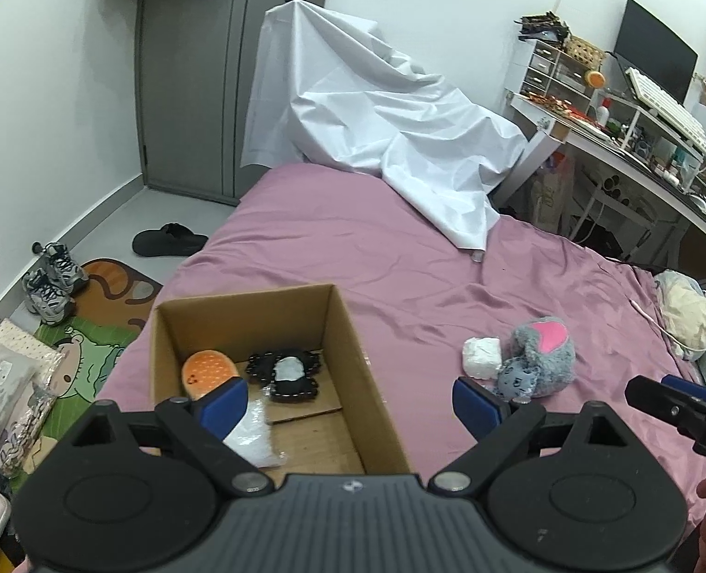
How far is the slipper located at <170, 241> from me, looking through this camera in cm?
104.2 cm
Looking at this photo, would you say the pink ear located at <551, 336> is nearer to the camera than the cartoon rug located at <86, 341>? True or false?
true
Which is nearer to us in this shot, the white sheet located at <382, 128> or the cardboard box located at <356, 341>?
the cardboard box
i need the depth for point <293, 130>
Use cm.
64.8 cm
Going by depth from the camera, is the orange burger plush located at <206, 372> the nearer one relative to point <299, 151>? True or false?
true
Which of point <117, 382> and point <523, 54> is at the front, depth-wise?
point <117, 382>
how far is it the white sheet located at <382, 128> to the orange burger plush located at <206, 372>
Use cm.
63.9 cm
